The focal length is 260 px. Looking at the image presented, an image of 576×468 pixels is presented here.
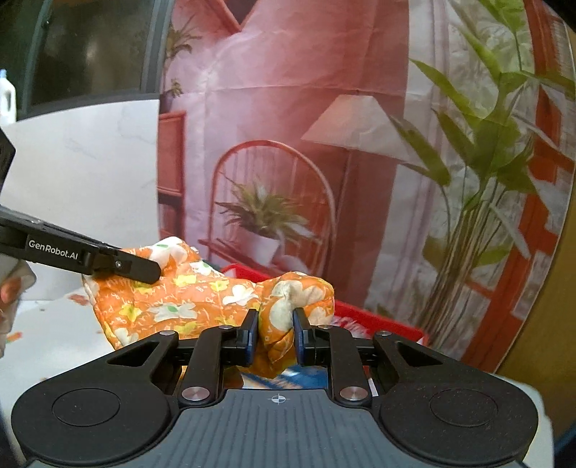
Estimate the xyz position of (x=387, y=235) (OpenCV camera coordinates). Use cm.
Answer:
(24.6, -3.2, 55.0)

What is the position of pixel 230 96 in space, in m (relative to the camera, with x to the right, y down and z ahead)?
(-0.129, -0.440, 0.667)

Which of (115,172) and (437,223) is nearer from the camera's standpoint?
(437,223)

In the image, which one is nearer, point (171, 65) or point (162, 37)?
point (171, 65)

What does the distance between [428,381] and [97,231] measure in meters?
1.36

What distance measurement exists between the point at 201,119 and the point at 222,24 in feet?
1.09

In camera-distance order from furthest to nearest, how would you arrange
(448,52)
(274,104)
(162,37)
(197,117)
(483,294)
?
(162,37) > (197,117) > (274,104) > (483,294) > (448,52)

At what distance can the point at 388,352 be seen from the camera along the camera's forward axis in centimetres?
7.3

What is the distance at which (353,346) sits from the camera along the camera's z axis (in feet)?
0.26

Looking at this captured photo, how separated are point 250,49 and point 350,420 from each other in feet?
2.61

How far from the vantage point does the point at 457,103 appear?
0.37 meters

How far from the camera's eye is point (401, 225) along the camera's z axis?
523 millimetres

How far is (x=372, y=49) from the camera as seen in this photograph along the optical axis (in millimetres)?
421

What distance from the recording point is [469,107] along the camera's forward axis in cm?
35.7

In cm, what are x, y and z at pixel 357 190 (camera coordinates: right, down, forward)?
(18.0, -13.2, 55.7)

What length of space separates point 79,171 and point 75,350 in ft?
3.16

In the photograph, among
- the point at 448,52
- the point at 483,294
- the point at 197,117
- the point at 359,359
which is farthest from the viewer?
the point at 197,117

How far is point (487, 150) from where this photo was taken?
36.3 centimetres

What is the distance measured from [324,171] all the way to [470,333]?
507 millimetres

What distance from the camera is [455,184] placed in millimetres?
428

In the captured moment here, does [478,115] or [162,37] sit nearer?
[478,115]

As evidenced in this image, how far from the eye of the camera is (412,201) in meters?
0.49

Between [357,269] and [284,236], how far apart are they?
21.1 centimetres
